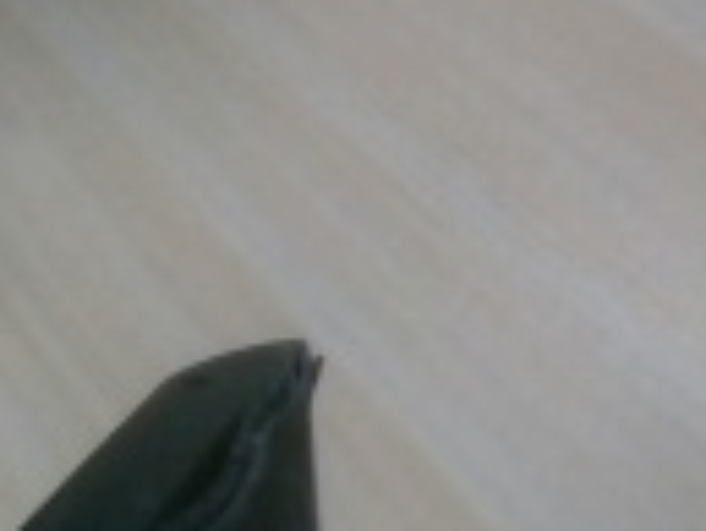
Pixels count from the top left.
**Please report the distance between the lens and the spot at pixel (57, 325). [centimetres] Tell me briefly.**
About 21.9 centimeters.

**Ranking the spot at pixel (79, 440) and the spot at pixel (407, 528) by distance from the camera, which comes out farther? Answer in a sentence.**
The spot at pixel (79, 440) is farther.

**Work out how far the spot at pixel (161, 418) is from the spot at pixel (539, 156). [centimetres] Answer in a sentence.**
I get 12.5 centimeters.

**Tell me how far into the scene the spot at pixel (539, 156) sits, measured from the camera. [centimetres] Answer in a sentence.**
It's roughly 20.2 centimeters from the lens.

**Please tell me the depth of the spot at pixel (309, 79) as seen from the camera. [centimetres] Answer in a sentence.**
Its depth is about 23.4 centimeters.

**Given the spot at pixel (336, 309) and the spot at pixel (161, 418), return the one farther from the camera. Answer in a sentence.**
The spot at pixel (336, 309) is further away.

